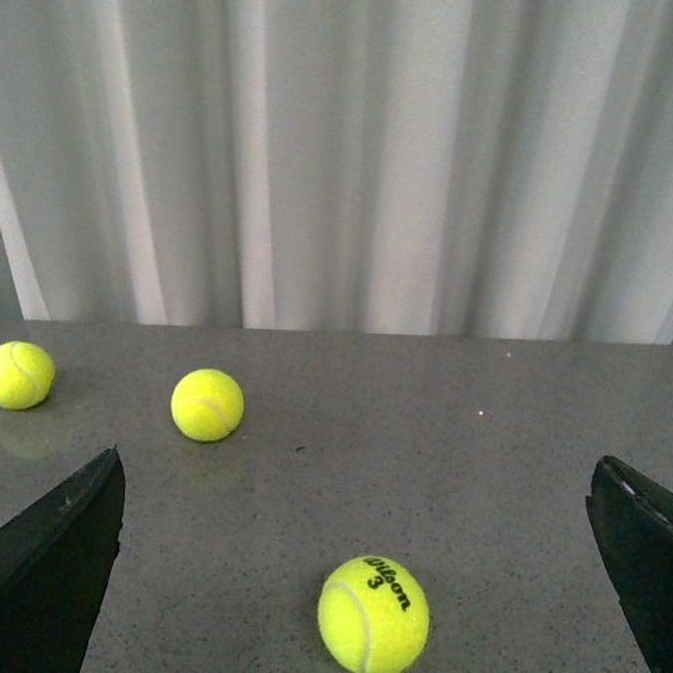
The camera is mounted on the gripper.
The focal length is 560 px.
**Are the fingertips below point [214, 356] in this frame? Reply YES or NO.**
YES.

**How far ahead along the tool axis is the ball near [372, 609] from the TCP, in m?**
About 0.122m.

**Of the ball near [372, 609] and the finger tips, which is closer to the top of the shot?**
The finger tips.

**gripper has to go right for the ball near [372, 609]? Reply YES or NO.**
YES.

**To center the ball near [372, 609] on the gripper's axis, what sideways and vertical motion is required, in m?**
Right by 0.031m, down by 0.220m.

